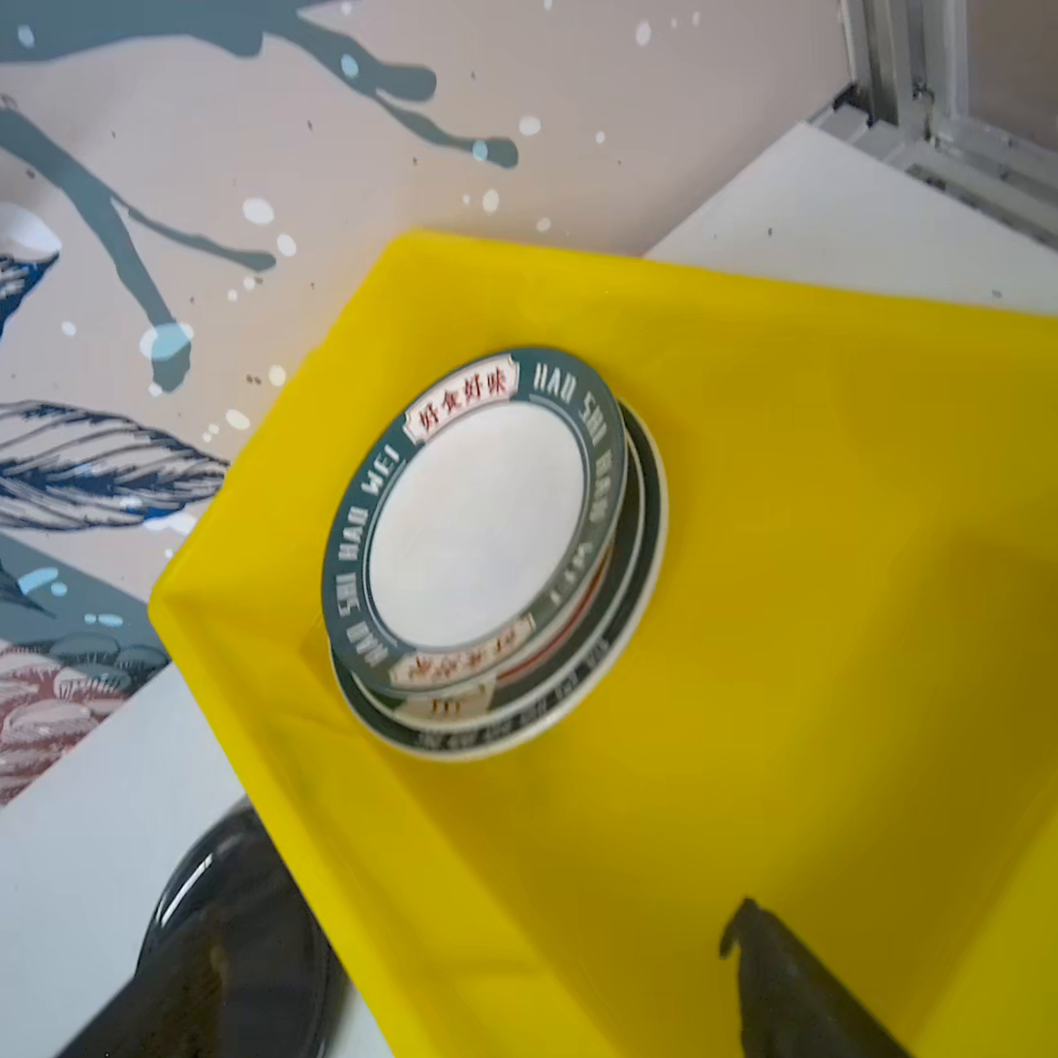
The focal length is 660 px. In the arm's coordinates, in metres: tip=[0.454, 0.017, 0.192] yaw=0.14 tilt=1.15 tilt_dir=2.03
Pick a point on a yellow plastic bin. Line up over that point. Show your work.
Yellow plastic bin: pixel (895, 550)
Where the gripper would land: (769, 990)
Offset right in the image ≈ 0.077 m
Offset up in the image ≈ 0.130 m
Image right, in the arm's axes = (cos(yaw), sin(yaw)) = (cos(0.14), sin(0.14)) = (0.990, 0.140)
Image up, in the arm's axes = (-sin(yaw), cos(yaw)) = (-0.140, 0.990)
Move = offset right × image right + offset up × image up = 0.077 × (0.990, 0.140) + 0.130 × (-0.140, 0.990) = (0.058, 0.139) m
Target = tip + move = (0.454, 0.017) + (0.058, 0.139) = (0.512, 0.156) m
Length of the move = √(0.058² + 0.139²) = 0.151 m
Lined up before the move (within 0.02 m)? 0.151 ≥ 0.02, so no
